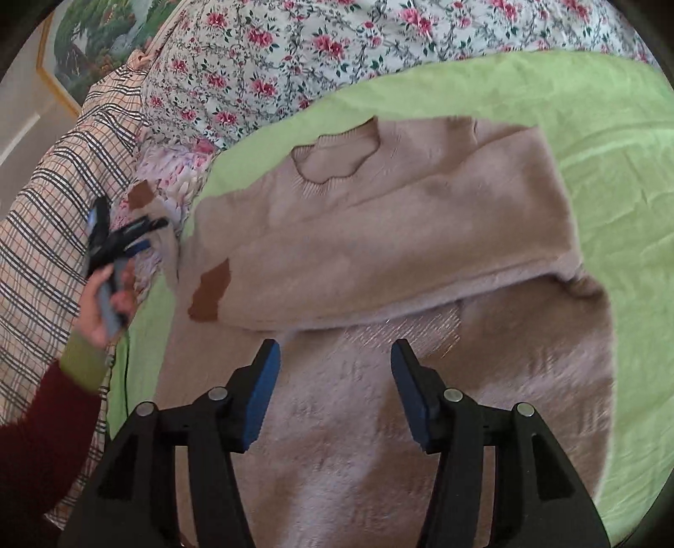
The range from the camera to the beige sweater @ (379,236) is 8.2 inches.
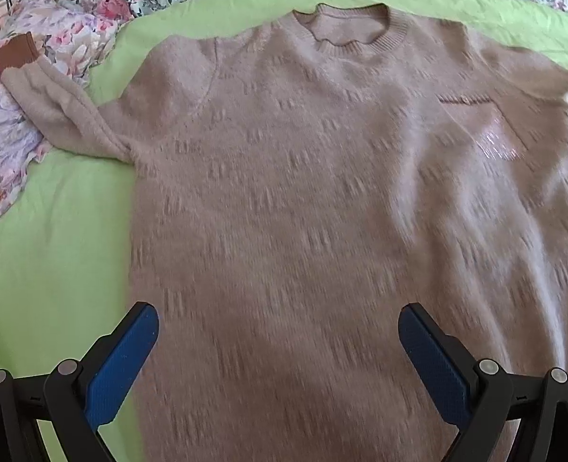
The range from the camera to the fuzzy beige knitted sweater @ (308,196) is 8.0 inches.
